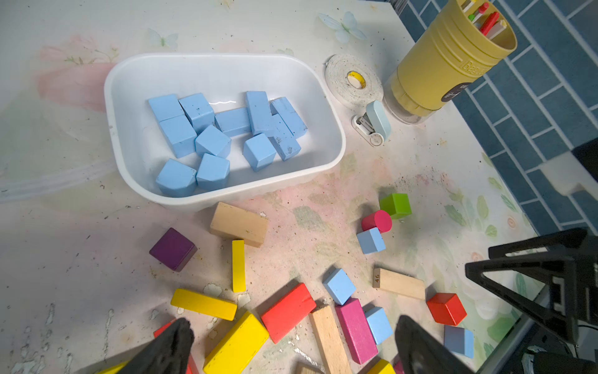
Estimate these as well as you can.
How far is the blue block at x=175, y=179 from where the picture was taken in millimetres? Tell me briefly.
Maybe 223 millimetres.
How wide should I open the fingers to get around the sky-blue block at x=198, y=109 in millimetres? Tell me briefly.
Around 30 millimetres across.
